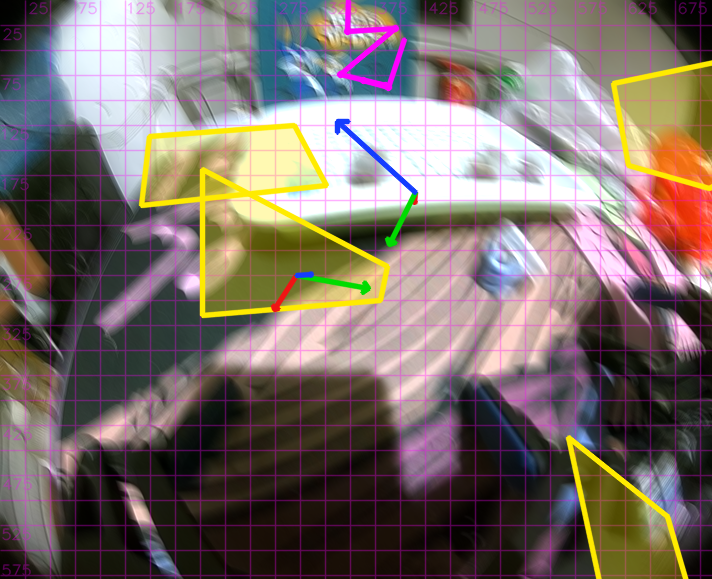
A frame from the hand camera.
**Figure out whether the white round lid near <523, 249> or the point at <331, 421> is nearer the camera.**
The point at <331, 421>.

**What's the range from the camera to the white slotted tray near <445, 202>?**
143 millimetres.

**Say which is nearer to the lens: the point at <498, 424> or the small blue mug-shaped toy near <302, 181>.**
The point at <498, 424>.

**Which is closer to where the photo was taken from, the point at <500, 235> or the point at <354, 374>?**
The point at <354, 374>.

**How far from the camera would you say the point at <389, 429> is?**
103 millimetres.

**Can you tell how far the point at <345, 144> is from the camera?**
246 millimetres.

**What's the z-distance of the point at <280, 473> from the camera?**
91 millimetres.

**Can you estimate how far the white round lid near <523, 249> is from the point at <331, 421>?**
131 millimetres.

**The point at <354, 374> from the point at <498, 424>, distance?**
65 millimetres.

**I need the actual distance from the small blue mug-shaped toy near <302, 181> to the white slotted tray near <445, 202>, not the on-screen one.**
89 millimetres.

